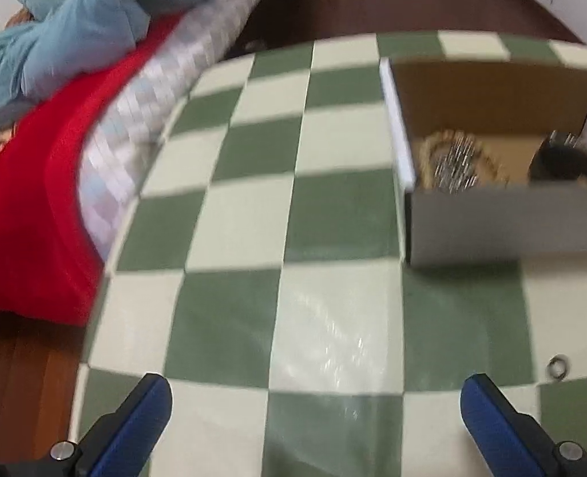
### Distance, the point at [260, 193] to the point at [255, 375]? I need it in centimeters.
approx. 13.7 cm

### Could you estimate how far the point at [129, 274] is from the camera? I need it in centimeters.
approx. 26.2 cm

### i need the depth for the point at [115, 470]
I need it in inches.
approx. 2.5 in

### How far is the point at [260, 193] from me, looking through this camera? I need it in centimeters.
approx. 26.8 cm

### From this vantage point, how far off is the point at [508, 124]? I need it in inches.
approx. 8.9 in

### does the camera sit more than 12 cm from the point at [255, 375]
yes

